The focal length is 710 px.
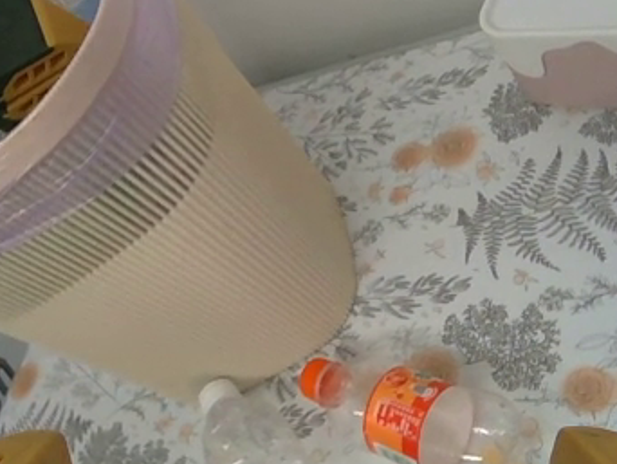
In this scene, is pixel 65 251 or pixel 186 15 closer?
pixel 65 251

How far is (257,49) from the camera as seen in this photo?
797 mm

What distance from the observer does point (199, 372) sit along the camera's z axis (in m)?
0.544

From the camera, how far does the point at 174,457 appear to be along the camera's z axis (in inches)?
23.04

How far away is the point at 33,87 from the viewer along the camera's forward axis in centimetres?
38.2

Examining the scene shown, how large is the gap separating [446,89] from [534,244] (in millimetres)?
187

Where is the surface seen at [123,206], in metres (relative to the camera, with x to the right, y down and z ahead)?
(-0.104, -0.014, 0.399)

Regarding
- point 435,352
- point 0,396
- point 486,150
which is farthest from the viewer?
point 0,396

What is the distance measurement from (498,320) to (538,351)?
3.6cm

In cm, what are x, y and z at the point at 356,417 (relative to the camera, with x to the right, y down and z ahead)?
(3.4, 13.1, 50.9)

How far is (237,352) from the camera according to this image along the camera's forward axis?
0.528 meters

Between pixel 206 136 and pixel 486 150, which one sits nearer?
pixel 206 136

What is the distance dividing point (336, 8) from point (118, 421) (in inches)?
17.82

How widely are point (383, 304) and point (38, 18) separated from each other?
313 millimetres

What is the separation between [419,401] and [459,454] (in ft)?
0.118

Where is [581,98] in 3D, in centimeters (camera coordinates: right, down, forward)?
(19.9, -9.8, 51.5)

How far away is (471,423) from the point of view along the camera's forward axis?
0.412 m

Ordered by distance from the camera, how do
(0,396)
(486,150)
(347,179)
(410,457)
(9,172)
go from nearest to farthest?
(9,172) → (410,457) → (486,150) → (347,179) → (0,396)

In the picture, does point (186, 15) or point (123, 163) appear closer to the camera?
point (123, 163)

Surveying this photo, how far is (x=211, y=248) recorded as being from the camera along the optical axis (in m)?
0.451

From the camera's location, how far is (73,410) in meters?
0.687

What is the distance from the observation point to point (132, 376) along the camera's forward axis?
54.5cm

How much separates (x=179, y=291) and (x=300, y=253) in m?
0.096
